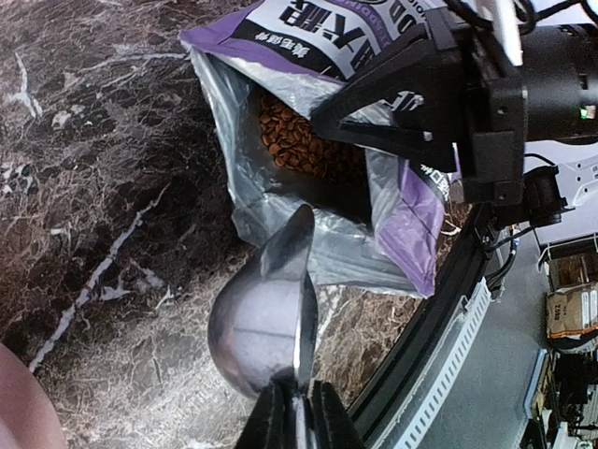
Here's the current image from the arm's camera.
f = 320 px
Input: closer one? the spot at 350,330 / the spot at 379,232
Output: spot at 379,232
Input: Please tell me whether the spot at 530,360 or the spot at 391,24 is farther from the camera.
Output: spot at 530,360
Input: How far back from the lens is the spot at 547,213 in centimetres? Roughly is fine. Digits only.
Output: 36
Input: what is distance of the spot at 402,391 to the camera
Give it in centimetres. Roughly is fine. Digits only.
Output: 29
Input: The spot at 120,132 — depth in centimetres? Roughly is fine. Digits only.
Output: 20
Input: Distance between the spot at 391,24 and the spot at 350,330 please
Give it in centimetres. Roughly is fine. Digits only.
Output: 25
